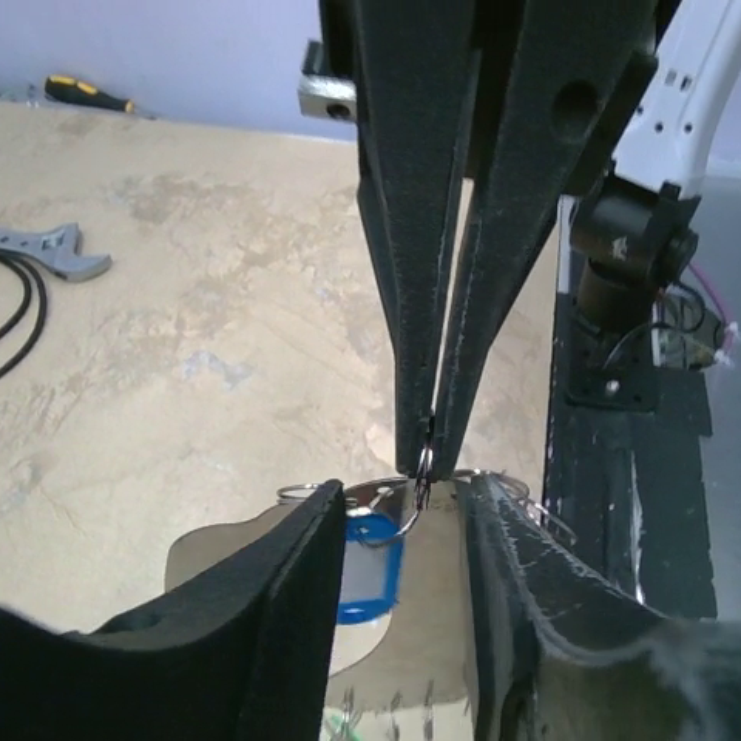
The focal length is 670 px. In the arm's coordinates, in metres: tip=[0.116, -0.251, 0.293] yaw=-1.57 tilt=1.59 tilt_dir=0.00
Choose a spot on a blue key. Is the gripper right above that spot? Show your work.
Blue key: pixel (371, 564)
Going straight down, the gripper lands at: (411, 485)
Offset right in the picture ≈ -0.009 m
Offset up in the picture ≈ -0.015 m
Picture right, in the arm's axes = (cos(yaw), sin(yaw)) = (cos(-1.57), sin(-1.57)) = (0.001, -1.000)
Picture up, in the arm's axes = (-sin(yaw), cos(yaw)) = (1.000, 0.001)
Move = offset right * picture right + offset up * picture up = -0.009 * (0.001, -1.000) + (-0.015) * (1.000, 0.001) = (-0.015, 0.009) m
New position = tip + move = (0.116, -0.251) + (-0.015, 0.009) = (0.101, -0.242) m
Distance to move = sqrt((-0.015)^2 + 0.009^2) = 0.017 m
Lined up (within 0.02 m)? 0.017 < 0.02, so yes
